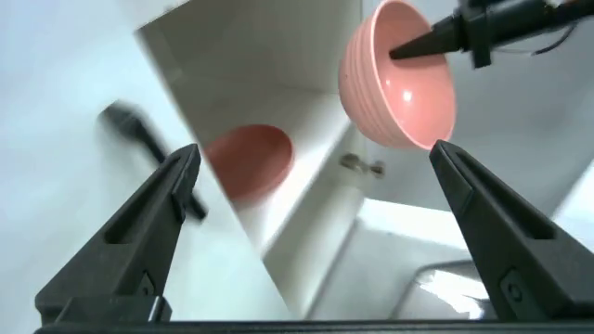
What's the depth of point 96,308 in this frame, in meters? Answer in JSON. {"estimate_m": 0.062}
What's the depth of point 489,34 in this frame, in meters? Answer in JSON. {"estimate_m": 0.297}
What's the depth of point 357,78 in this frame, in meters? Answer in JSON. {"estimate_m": 0.289}
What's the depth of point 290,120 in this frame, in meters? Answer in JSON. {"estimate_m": 0.594}
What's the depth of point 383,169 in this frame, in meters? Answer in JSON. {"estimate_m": 0.687}
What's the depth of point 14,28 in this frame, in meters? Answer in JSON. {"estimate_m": 0.127}
